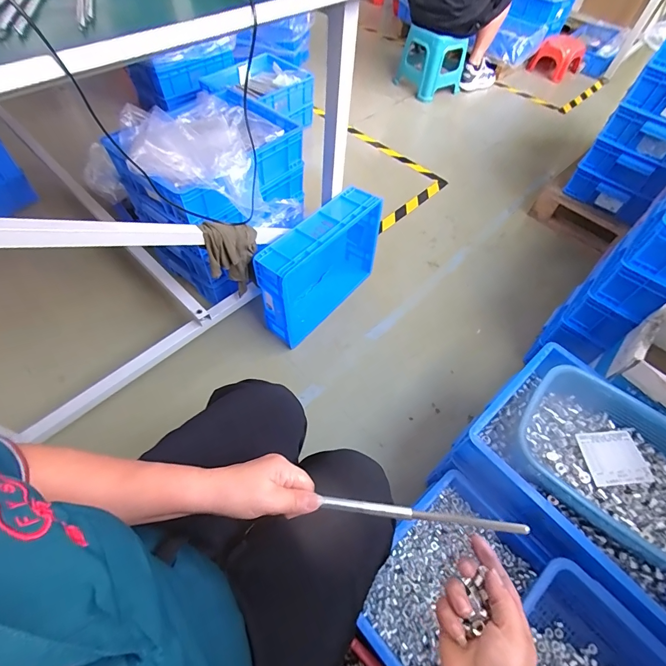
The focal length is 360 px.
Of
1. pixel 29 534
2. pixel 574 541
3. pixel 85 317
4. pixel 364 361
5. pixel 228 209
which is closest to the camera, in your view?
pixel 29 534

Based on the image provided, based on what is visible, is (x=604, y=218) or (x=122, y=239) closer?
(x=122, y=239)

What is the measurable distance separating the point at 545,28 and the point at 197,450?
2.795m

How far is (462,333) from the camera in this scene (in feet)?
3.772

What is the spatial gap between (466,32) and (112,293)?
1.967m

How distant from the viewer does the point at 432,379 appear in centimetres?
104.9

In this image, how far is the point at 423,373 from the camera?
41.78 inches

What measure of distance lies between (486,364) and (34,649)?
3.585ft

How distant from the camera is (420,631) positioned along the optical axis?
57.9cm

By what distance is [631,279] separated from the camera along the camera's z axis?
76.8cm

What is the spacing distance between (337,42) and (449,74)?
1.526 metres

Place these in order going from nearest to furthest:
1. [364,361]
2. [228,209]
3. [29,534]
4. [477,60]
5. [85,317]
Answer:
[29,534] < [228,209] < [364,361] < [85,317] < [477,60]

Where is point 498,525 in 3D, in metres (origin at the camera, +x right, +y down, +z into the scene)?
(0.154, 0.179, 0.337)

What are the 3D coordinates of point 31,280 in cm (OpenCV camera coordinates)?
(-98.0, -16.9, 118.2)

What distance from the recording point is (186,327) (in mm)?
926

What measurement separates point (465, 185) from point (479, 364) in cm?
84.1

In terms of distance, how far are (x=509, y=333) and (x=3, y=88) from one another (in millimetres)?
1198

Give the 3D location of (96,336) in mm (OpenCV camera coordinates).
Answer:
(-833, 11, 1282)

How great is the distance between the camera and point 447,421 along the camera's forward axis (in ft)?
3.167

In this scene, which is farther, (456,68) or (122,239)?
(456,68)

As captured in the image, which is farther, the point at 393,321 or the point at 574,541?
the point at 393,321

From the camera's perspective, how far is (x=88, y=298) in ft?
4.097

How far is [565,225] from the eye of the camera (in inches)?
58.28
